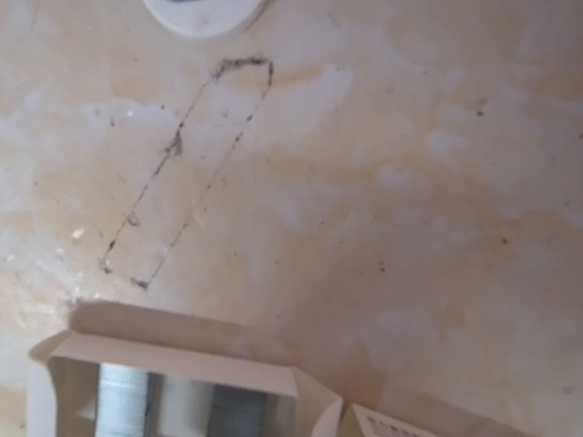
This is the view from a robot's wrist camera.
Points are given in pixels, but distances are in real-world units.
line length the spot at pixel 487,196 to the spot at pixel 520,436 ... 0.05 m
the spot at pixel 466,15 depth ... 0.10 m
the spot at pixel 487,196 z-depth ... 0.10 m
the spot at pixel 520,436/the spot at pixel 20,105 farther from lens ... The spot at pixel 520,436
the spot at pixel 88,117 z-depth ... 0.09 m
